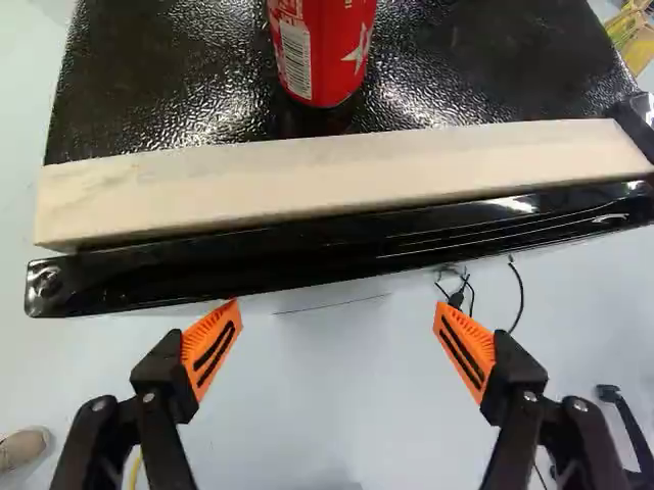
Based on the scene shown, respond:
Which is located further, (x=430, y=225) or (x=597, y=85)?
(x=597, y=85)

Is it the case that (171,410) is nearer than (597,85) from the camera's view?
Yes

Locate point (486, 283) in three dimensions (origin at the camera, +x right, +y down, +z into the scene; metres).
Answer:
(0.621, 0.119, 1.011)

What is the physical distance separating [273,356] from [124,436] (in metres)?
0.812

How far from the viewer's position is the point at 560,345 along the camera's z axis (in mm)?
978

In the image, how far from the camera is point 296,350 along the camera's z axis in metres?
0.867

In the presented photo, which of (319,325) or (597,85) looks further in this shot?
(319,325)

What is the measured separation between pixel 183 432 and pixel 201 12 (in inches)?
40.91

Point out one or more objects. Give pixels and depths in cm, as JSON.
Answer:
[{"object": "red can", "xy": [322, 52], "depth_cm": 13.2}]

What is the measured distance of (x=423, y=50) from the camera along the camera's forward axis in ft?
0.626

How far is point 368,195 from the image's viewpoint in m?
0.154

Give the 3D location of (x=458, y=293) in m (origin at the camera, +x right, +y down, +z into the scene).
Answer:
(0.486, 0.156, 0.979)

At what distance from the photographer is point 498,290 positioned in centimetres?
100.9

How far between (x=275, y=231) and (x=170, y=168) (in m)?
0.074

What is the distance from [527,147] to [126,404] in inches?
11.08

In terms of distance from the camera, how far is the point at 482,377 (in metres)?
0.121

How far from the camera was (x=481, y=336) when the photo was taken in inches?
5.34

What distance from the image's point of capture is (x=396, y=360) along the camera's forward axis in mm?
897
